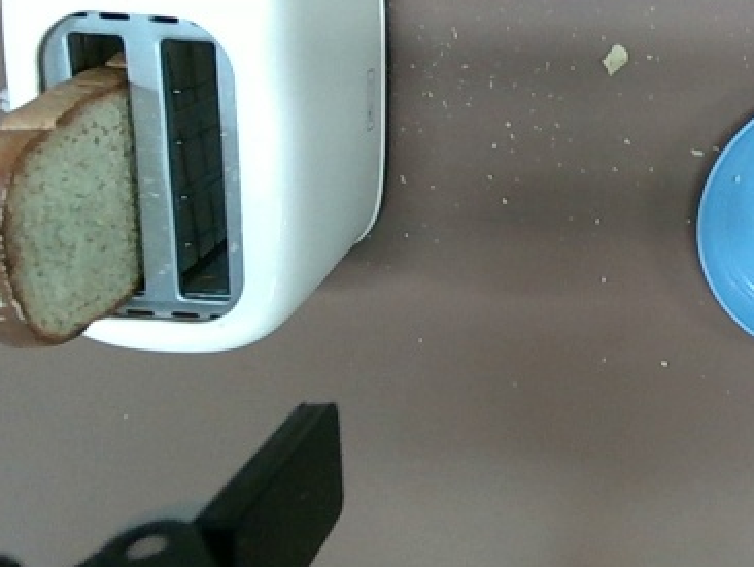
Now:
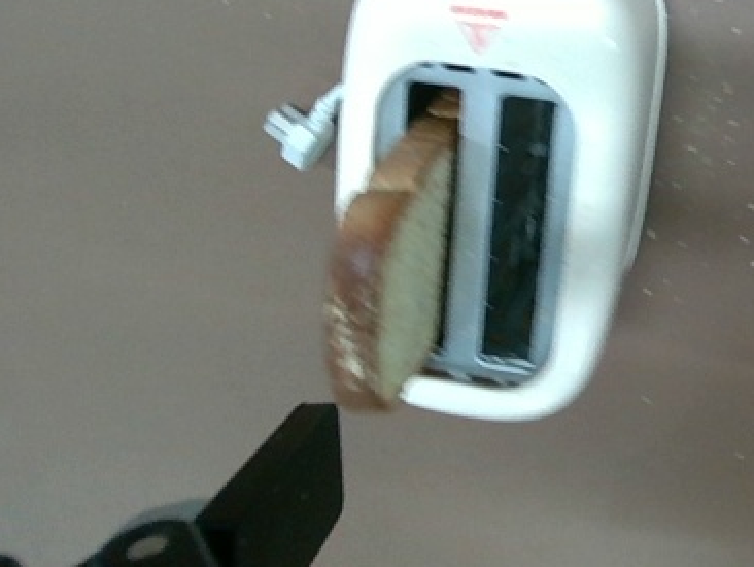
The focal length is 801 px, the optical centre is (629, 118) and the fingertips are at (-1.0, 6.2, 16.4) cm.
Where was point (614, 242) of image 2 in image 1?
[302, 174]
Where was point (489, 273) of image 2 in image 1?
[177, 212]
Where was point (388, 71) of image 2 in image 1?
[45, 23]
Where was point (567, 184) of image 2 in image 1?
[234, 119]
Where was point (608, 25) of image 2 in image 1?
out of view
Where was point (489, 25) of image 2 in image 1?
out of view
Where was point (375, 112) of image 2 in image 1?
[37, 64]
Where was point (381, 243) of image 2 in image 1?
[8, 177]
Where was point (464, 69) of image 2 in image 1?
[120, 16]
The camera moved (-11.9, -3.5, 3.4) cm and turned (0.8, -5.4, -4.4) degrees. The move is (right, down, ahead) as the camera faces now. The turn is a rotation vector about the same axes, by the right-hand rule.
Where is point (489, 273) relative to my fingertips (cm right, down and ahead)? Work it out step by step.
Match in image 1: (177, 212)
Lens distortion: small
Without the rotation = (177, 212) rotated by (-0.8, 5.4, 4.4) degrees = (265, 188)
Disparity in x = 265 − 489 = -224 px
Pixels from centre = 265 − 629 = -364 px
Depth = (focal length × move right − pixels from centre × move ahead) ÷ disparity = (801 × (-11.9) − (-364) × 3.4) ÷ (-224) = (-9531.9 − (-1237.6)) ÷ (-224) = -8294.3 ÷ (-224) = 37.0 cm
Right of the camera = (x − centre x) × depth ÷ focal length = (489 − 629) × 37.0 ÷ 801 = -6.5 cm
Down from the camera = (y − centre y) × depth ÷ focal length = (273 − 118) × 37.0 ÷ 801 = 7.2 cm
From the fingertips = (right, down, depth) − fingertips = (-6.5, 7.2, 37.0) − (-1.0, 6.2, 16.4) = (-5.5, 1.0, 20.6) cm
Would closing now pinch that exact spot? no
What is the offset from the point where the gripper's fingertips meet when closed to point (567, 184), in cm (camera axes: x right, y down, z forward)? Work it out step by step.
Match in image 1: (234, 119)
Lens distortion: small
Without the rotation = (234, 119) rotated by (-0.8, 5.4, 4.4) degrees = (325, 104)
Disparity in x = 325 − 567 = -242 px
Pixels from centre = 325 − 629 = -304 px
Depth = (focal length × move right − pixels from centre × move ahead) ÷ disparity = (801 × (-11.9) − (-304) × 3.4) ÷ (-242) = (-9531.9 − (-1033.6)) ÷ (-242) = -8498.3 ÷ (-242) = 35.1 cm
Right of the camera = (x − centre x) × depth ÷ focal length = (567 − 629) × 35.1 ÷ 801 = -2.7 cm
Down from the camera = (y − centre y) × depth ÷ focal length = (184 − 118) × 35.1 ÷ 801 = 2.9 cm
From the fingertips = (right, down, depth) − fingertips = (-2.7, 2.9, 35.1) − (-1.0, 6.2, 16.4) = (-1.7, -3.3, 18.7) cm
Would closing now pinch that exact spot? no
